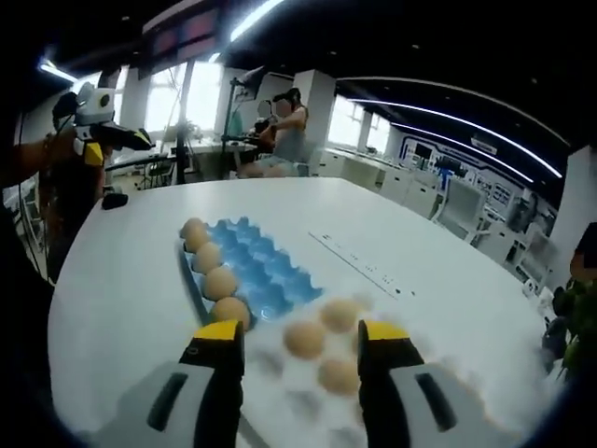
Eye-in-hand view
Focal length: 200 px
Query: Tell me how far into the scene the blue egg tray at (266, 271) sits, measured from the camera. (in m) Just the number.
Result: 0.264
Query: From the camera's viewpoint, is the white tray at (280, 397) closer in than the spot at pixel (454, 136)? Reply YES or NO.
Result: YES
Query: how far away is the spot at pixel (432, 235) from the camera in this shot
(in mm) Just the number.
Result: 593
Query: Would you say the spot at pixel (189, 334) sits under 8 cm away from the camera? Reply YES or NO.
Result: NO
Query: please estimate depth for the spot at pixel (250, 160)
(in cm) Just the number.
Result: 217.4
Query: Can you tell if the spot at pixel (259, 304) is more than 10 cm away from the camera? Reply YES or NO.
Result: YES
